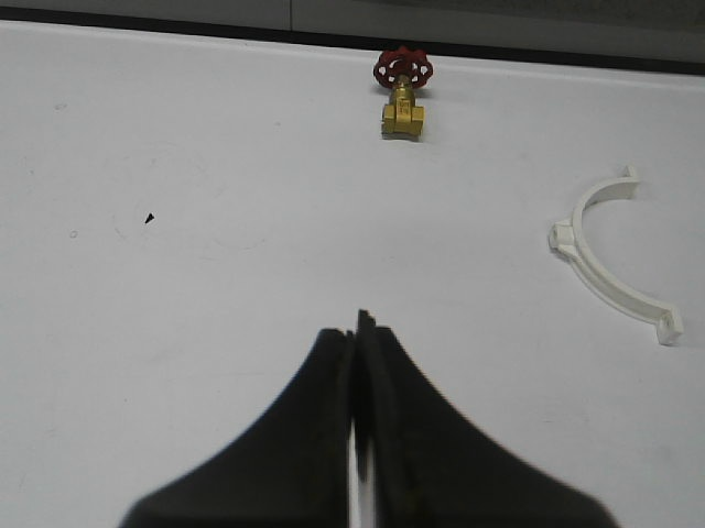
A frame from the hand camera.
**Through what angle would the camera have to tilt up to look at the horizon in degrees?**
Around 56°.

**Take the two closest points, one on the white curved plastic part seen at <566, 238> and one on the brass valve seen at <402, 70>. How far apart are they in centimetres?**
Around 13.3cm.

